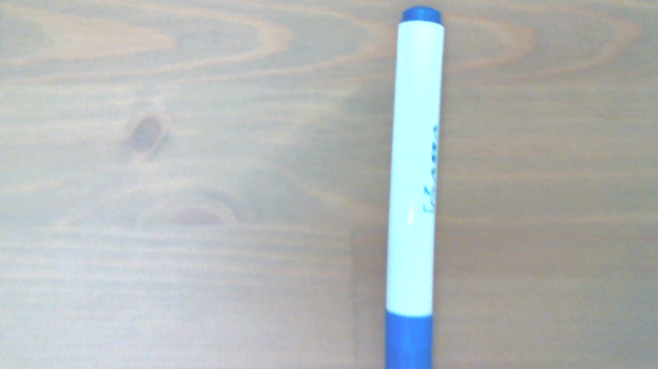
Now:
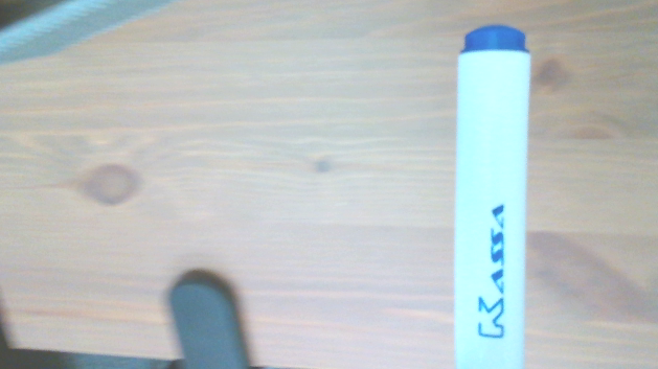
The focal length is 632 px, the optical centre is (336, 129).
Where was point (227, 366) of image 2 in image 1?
out of view
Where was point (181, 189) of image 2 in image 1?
out of view
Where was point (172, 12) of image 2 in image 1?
out of view
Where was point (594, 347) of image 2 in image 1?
out of view
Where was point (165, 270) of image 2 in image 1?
out of view
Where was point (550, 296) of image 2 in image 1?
out of view
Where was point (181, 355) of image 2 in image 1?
out of view
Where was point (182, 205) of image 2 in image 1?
out of view
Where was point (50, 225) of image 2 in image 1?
out of view
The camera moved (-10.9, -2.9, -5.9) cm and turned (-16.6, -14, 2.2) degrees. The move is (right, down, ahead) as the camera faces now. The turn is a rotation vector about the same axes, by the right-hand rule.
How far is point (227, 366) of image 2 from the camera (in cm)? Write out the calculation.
In image 1: out of view, so can't triangulate
Depth by eye ≈ 33.7 cm
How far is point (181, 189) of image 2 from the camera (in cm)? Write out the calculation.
In image 1: out of view, so can't triangulate
Depth by eye ≈ 32.3 cm
